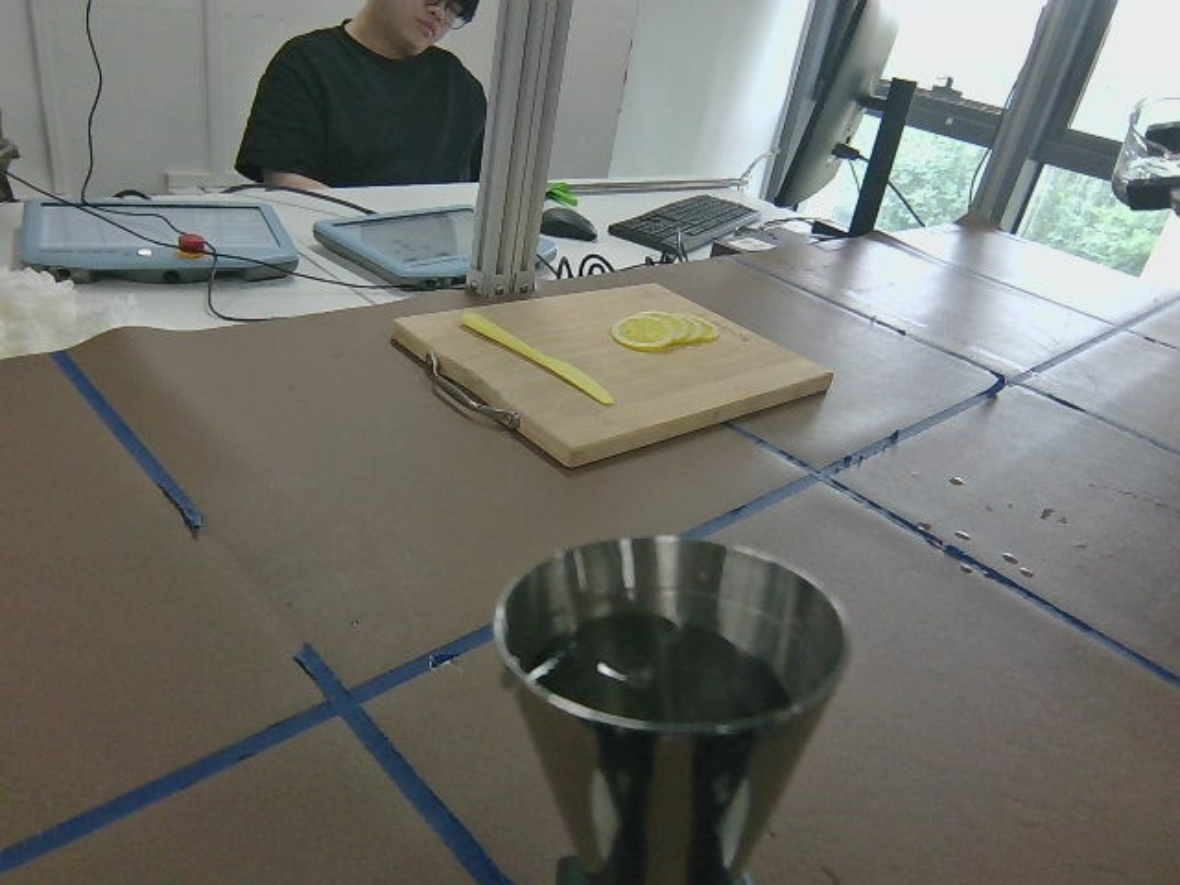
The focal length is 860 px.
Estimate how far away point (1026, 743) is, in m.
0.441
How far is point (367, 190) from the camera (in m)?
1.486
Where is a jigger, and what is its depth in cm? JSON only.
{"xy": [694, 747], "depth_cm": 17.4}
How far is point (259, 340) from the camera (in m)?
0.683
